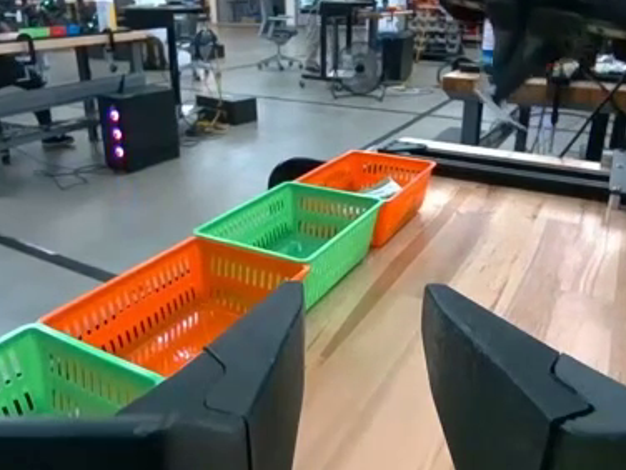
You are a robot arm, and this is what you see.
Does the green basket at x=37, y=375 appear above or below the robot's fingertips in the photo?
below

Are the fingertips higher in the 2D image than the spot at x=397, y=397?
yes

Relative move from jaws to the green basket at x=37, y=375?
left by 7.2 inches; down by 5.6 inches; forward by 6.8 inches

